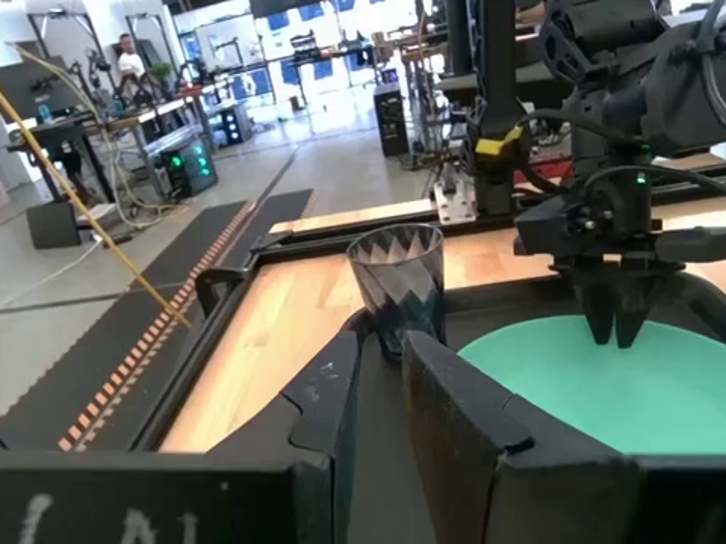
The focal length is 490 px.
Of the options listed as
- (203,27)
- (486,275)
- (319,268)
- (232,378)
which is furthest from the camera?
(203,27)

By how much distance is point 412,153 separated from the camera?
4.30m

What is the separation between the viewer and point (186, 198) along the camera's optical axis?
4.81m

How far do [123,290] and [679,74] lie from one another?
3.25 m

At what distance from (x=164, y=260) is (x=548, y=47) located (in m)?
3.36

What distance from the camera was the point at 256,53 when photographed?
17.924 ft

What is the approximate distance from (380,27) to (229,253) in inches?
134.78

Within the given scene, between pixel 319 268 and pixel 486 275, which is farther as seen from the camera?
pixel 319 268

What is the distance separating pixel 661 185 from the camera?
2.294 feet

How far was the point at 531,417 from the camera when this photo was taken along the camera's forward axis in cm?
6.8

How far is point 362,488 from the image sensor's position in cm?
36.1

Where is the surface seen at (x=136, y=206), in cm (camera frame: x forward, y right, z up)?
(473.4, -224.9, 65.3)

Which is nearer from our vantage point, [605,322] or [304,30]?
[605,322]

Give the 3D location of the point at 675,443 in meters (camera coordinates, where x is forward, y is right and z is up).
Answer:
(0.345, 0.215, -0.119)

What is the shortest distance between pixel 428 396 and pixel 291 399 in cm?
2.6

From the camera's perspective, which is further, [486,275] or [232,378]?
[486,275]

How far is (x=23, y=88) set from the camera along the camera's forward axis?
12.530ft

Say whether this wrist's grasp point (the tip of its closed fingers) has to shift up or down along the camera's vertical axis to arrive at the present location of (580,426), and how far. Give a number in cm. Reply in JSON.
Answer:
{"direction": "down", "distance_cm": 9.7}

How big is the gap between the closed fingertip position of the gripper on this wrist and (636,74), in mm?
337

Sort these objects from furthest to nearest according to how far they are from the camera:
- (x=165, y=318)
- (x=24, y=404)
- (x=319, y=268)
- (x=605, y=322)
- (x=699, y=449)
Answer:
(x=165, y=318)
(x=24, y=404)
(x=319, y=268)
(x=605, y=322)
(x=699, y=449)

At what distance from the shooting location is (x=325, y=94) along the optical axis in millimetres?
5705

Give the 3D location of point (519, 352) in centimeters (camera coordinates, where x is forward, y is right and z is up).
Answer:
(44.3, 13.9, -7.2)

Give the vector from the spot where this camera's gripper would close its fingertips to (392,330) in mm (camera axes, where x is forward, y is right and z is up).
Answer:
(370, 24, -37)

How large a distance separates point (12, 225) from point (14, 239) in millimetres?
535

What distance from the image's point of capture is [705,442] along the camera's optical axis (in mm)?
341

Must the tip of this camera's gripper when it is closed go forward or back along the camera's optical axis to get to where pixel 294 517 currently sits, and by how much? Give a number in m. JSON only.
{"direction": "back", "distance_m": 0.071}

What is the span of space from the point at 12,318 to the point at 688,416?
369.1 centimetres
